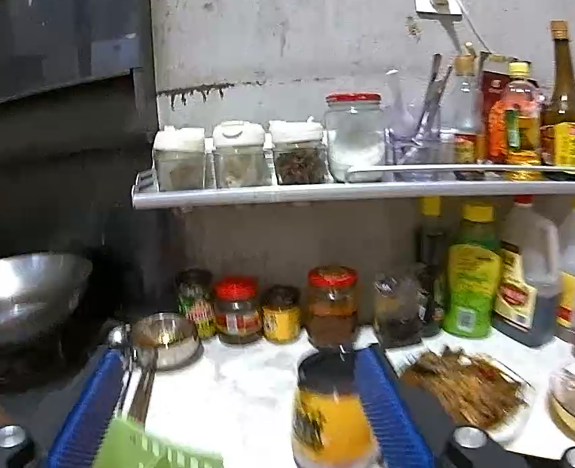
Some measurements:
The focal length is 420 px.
Camera distance of point [137, 265]? Tell me briefly.
Roughly 765 mm.
Now find how far point [193, 244] is from point [346, 387]. Tell me briefly.
Looks like 457 mm.
is point [387, 135] further away than 310 mm from cam
Answer yes or no.
Yes
What depth would a depth sensor at the camera report for point [193, 244]? Tell me briefly.
Close to 757 mm.
Find the depth of point [445, 203]. Tell me briefly.
681 mm from the camera.
